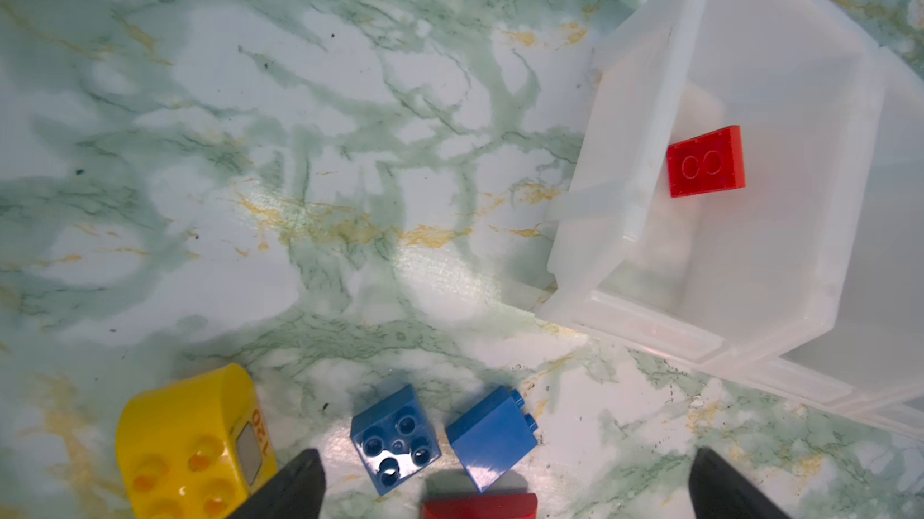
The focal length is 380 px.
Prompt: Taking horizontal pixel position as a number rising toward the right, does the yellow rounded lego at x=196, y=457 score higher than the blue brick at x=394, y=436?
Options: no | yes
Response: no

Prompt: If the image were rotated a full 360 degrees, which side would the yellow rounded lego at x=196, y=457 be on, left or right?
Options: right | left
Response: left

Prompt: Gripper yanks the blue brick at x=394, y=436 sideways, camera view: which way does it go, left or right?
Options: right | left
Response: right

